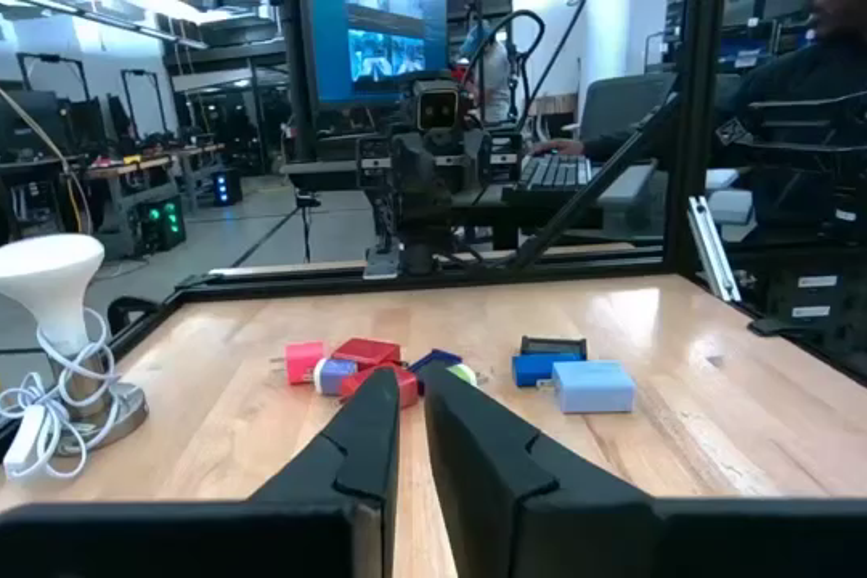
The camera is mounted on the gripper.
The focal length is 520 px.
> If the red plug block at pixel 366,352 rolls and bumps the pale blue block at pixel 596,386, does the pale blue block at pixel 596,386 get pushed left or right as the camera sees it?
Right.
> To protect a centred gripper from the pale blue block at pixel 596,386, on which side should a bumper pad go, left or right?
Right.
